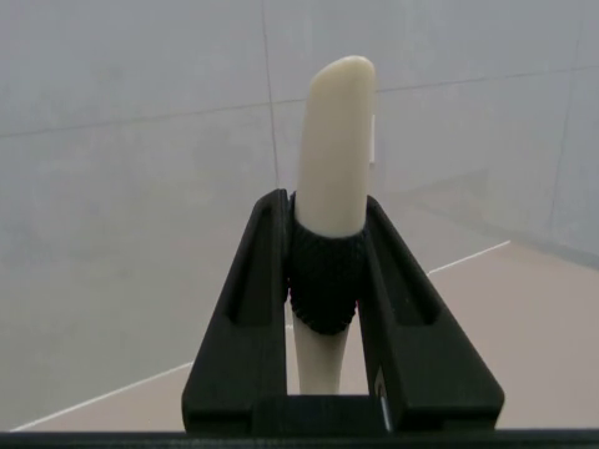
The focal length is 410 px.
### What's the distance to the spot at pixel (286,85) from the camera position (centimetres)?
~50.6cm

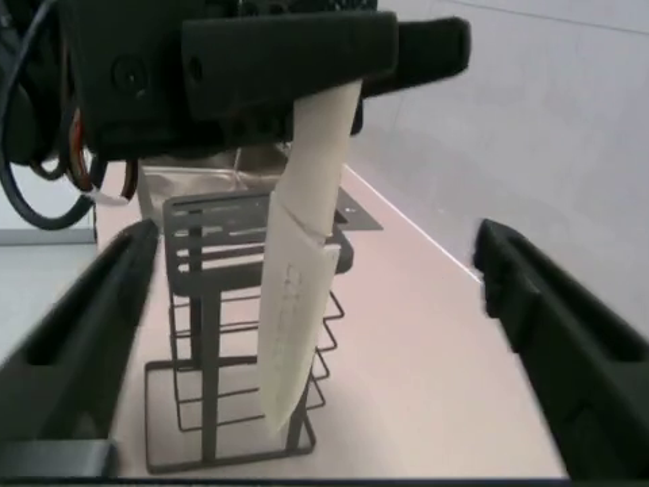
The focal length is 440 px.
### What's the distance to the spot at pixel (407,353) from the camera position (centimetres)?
~51.0cm

